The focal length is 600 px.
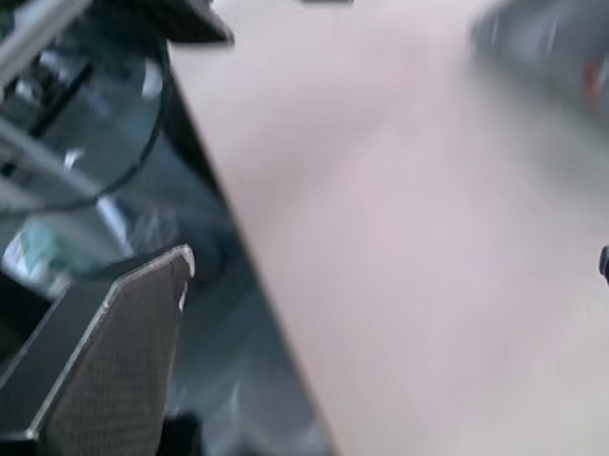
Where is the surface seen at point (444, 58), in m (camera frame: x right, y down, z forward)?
(0.082, -0.099, 0.340)

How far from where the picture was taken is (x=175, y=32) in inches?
12.23

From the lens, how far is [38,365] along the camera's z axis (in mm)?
67

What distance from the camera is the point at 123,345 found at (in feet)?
0.256

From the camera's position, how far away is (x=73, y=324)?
0.072 meters

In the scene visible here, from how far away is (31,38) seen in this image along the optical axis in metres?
0.968

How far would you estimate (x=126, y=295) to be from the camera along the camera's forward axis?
80 millimetres

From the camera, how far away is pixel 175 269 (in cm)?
10.1

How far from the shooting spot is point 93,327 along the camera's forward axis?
0.072 metres

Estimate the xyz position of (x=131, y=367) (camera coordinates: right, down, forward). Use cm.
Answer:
(-2.2, 1.8, 8.0)

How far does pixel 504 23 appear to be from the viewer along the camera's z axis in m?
0.307

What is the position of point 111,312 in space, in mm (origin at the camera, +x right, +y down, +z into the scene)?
(-23, 10, 75)
